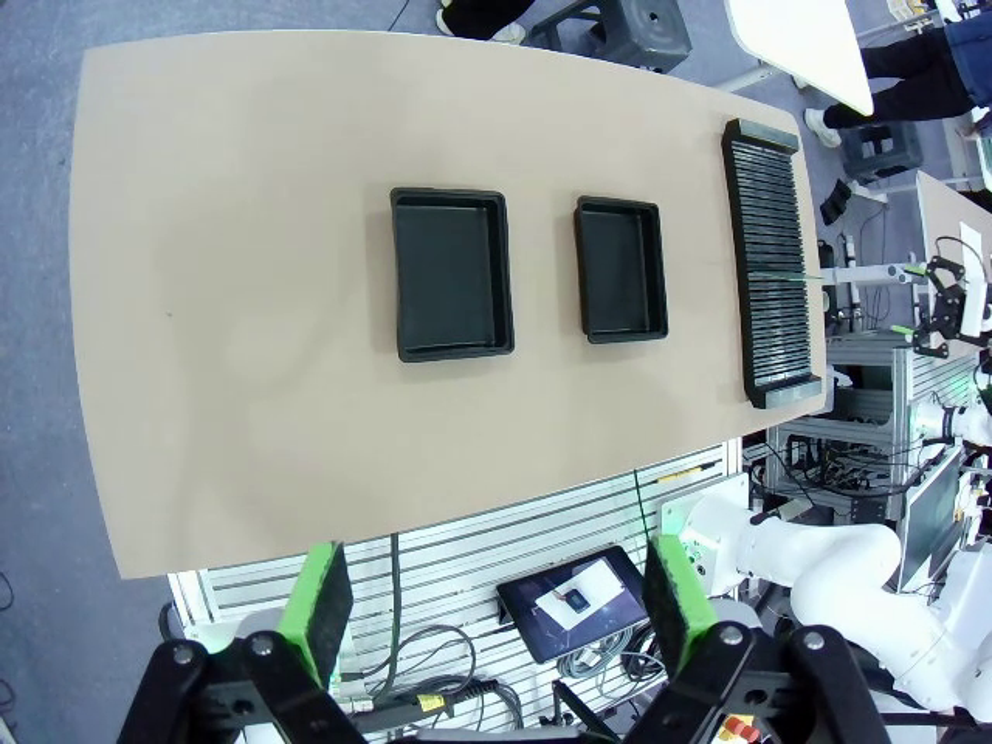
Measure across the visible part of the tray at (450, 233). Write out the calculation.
Physical size: about 12.8 cm
Edge pixels: (397, 275), (507, 270)
Size in pixels = sqrt((507 - 397)^2 + (275 - 270)^2) = 110 px
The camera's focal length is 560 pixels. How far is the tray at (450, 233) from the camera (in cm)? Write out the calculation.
Depth = focal length * physical size / size in pixels = 560 * 12.8 / 110 = 65.2 cm
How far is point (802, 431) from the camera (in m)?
1.940
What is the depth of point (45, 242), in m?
1.046
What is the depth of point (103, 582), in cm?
115.9
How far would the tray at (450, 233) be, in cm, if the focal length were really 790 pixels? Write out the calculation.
Depth = focal length * physical size / size in pixels = 790 * 12.8 / 110 = 91.9 cm
